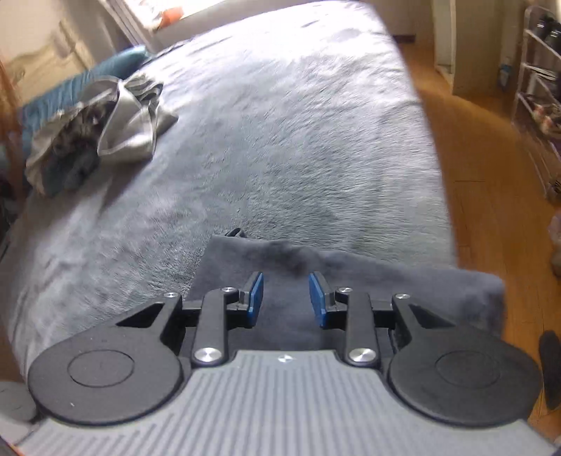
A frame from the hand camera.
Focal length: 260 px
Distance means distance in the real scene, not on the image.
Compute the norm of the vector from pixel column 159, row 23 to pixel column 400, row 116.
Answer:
97 inches
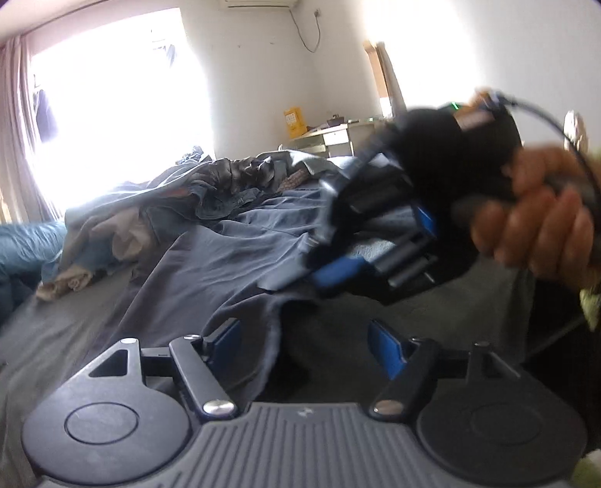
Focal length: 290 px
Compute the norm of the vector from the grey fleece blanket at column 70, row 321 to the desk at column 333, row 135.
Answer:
84 inches
